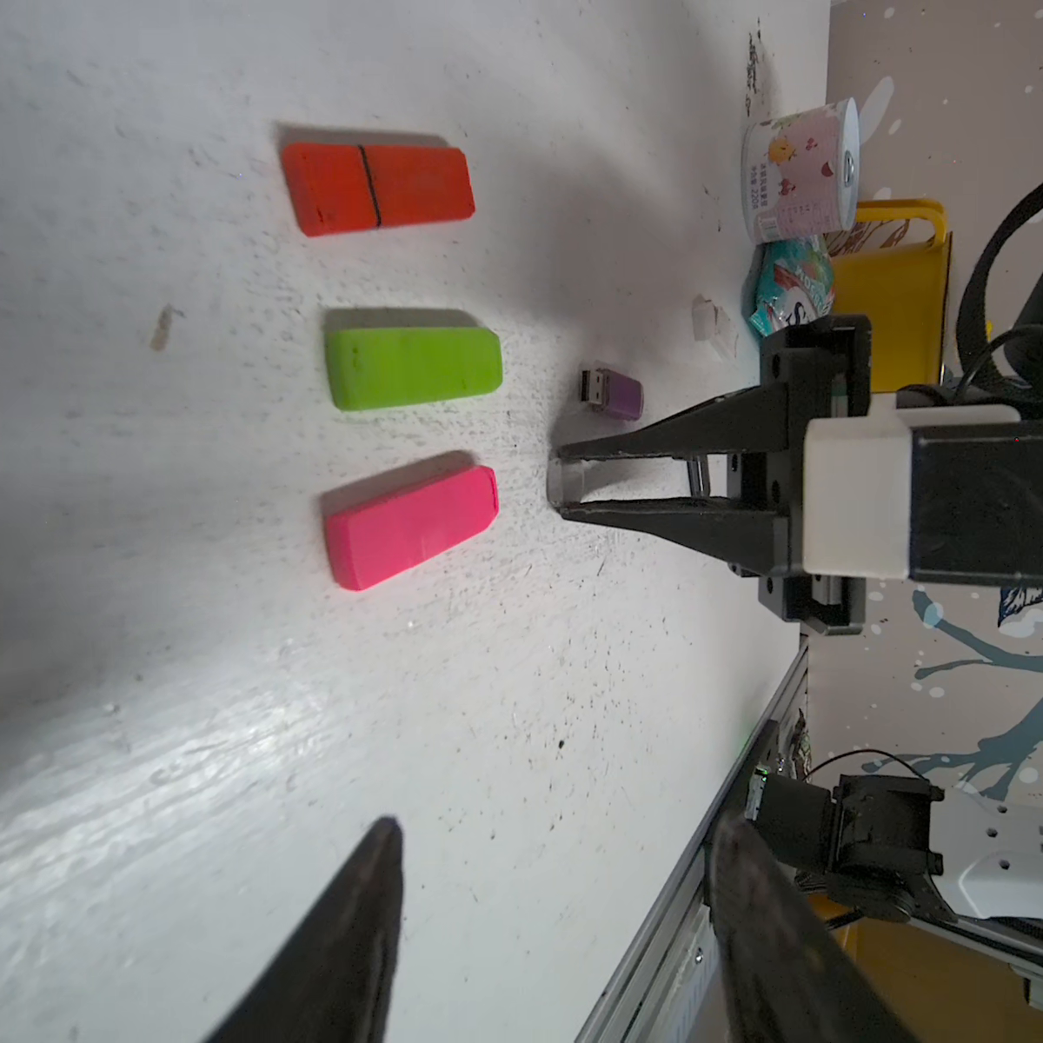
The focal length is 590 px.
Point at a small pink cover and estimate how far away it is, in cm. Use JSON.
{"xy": [406, 527], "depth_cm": 15.1}
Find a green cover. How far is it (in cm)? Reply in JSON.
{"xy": [388, 367], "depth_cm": 14.3}
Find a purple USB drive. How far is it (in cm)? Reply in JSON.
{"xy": [608, 388], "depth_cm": 24.2}
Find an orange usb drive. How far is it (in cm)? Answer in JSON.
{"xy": [354, 186], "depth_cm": 13.2}
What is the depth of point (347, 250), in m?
0.141
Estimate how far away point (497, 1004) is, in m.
0.217
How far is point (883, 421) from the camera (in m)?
0.123
